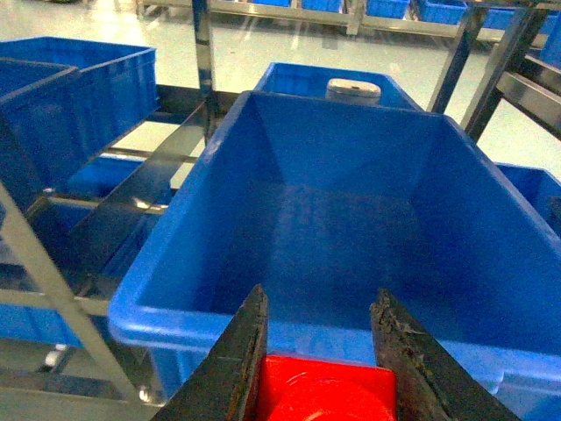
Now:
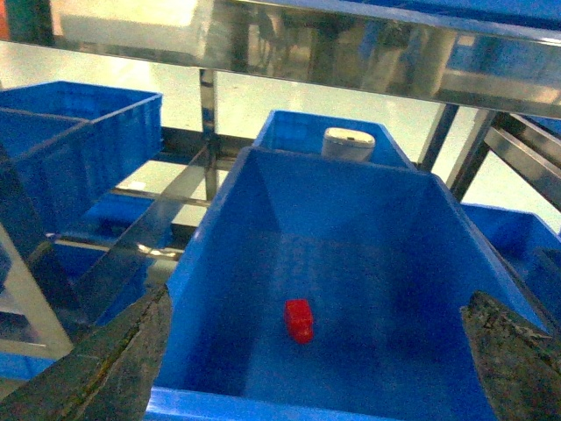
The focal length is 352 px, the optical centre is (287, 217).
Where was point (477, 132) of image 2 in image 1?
[489, 77]
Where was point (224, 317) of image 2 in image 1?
[229, 265]
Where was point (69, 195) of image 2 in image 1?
[61, 147]
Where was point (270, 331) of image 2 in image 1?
[277, 278]
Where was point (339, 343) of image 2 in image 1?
[349, 288]
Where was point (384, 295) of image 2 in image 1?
[394, 242]
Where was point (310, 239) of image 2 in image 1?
[316, 190]
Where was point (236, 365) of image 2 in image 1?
hidden
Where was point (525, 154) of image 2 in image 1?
[543, 97]
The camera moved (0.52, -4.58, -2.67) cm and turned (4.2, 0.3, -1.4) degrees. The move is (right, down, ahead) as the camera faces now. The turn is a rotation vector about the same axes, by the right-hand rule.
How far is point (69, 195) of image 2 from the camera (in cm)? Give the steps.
In image 1: (61, 147)
Lens distortion: small
Without the rotation = (61, 147) rotated by (-4.2, -0.3, 1.4) degrees = (63, 168)
Disparity in y = 168 − 195 = -27 px
Pixels from centre = 168 − 217 = -49 px
Depth = (focal length × move down − pixels from centre × move ahead) ÷ disparity = (352 × (-4.58) − (-49) × (-2.67)) ÷ (-27) = (-1612.16 − 130.83) ÷ (-27) = -1742.99 ÷ (-27) = 64.6 cm
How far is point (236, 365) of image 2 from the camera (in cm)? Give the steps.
In image 1: hidden, so can't triangulate
Depth by eye ≈ 45.4 cm
